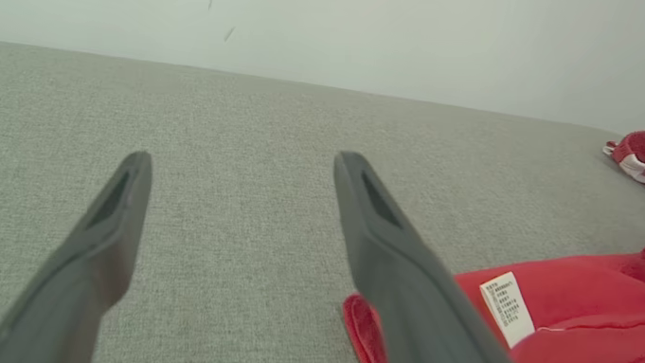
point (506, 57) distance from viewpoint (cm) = 73.8
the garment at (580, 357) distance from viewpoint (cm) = 27.6
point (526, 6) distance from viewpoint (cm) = 69.6
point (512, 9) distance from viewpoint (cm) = 69.2
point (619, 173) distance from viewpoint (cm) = 53.2
